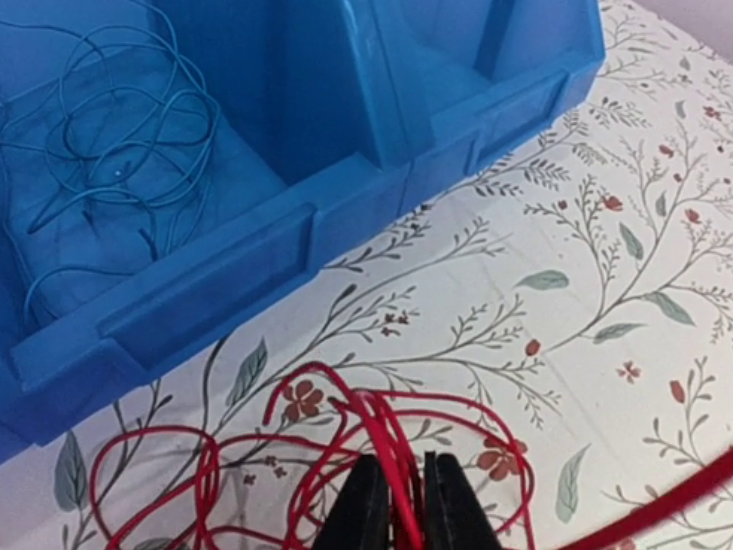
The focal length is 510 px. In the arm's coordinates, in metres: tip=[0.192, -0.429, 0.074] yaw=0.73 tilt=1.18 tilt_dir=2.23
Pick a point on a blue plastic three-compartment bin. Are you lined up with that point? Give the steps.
Blue plastic three-compartment bin: at (358, 32)
Spot straight below the gripper: (369, 516)
Gap right in the picture ≈ -0.021 m
Gap up in the picture ≈ 0.116 m
Picture right, in the arm's axes = (cos(yaw), sin(yaw)) = (cos(0.73), sin(0.73)) = (0.745, 0.667)
Picture up, in the arm's axes = (-sin(yaw), cos(yaw)) = (-0.667, 0.745)
Move = gap right × picture right + gap up × picture up = -0.021 × (0.745, 0.667) + 0.116 × (-0.667, 0.745) = (-0.093, 0.072) m
Target = tip + move = (0.192, -0.429) + (-0.093, 0.072) = (0.099, -0.357) m
Length of the move = √((-0.093)² + 0.072²) = 0.118 m
Lined up (within 0.02 m)? 0.118 ≥ 0.02, so no
